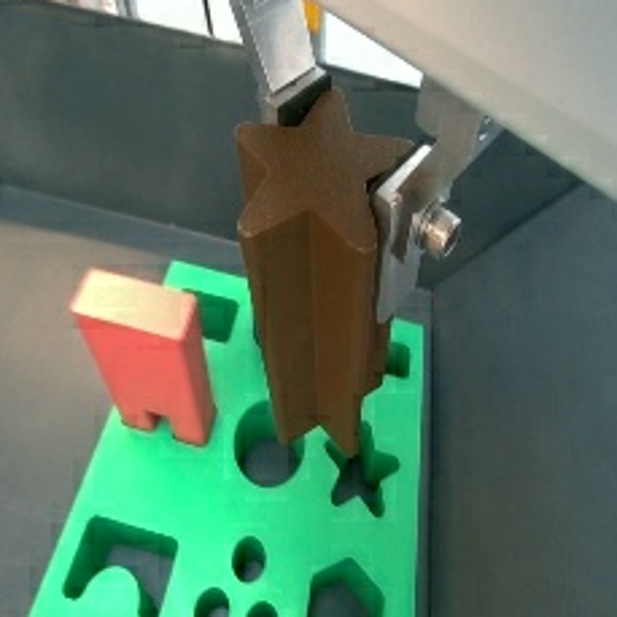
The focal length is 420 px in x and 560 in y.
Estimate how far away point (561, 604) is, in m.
0.253
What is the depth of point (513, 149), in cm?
37.1
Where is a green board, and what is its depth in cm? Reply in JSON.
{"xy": [246, 559], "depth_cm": 29.9}
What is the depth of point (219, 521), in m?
0.282
